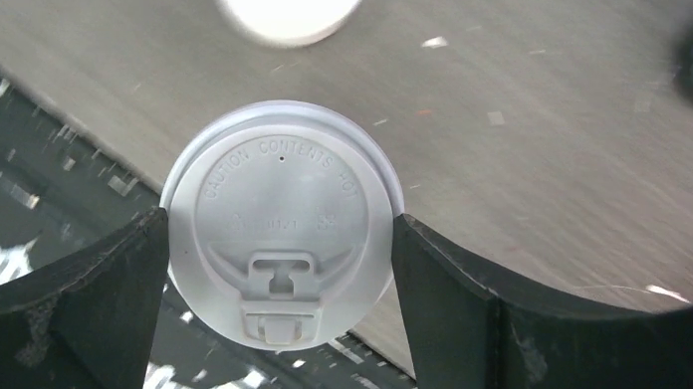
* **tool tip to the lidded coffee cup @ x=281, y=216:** 0.3 inches.
